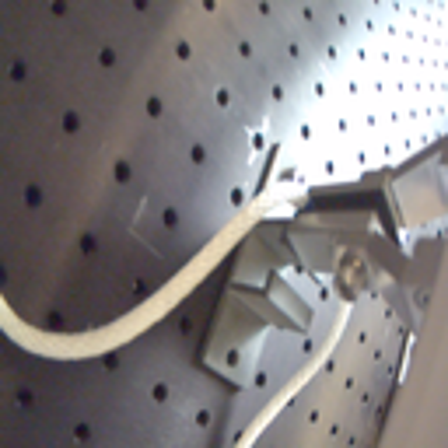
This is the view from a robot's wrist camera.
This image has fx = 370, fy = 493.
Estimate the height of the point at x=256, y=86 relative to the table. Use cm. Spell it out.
Zero centimetres
